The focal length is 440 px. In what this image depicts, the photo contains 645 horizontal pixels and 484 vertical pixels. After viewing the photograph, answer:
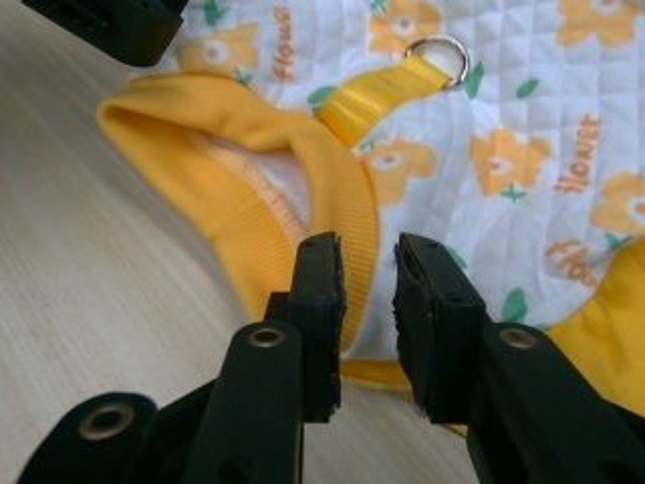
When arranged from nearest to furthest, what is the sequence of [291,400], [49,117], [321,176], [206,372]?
[291,400], [321,176], [206,372], [49,117]

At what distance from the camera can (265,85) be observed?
0.159 meters

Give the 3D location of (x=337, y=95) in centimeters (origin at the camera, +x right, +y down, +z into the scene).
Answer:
(0.5, -5.2, 15.5)

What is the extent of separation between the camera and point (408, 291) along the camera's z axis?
8.7cm

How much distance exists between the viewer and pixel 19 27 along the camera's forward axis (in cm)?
22.1

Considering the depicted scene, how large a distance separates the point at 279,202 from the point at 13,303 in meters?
0.104

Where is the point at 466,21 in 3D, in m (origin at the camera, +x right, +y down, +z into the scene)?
(0.055, -0.084, 0.165)

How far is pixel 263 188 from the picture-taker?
0.489 feet

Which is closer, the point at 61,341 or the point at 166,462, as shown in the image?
the point at 166,462

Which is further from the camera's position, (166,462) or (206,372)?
(206,372)

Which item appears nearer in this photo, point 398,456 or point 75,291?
point 398,456

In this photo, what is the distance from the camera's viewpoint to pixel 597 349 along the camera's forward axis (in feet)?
0.377

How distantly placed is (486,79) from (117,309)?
15.8cm

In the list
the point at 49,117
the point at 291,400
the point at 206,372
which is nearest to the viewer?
the point at 291,400

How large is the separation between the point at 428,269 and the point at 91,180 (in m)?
0.152

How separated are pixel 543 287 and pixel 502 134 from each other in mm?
63

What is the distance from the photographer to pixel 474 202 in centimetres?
14.1

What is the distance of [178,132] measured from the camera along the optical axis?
161 mm

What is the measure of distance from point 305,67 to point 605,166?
107 mm

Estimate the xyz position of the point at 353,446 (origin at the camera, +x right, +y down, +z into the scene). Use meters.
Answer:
(0.009, 0.061, 0.131)

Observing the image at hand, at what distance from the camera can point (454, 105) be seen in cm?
15.6

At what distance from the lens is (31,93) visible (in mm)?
202

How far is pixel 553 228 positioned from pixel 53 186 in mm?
186
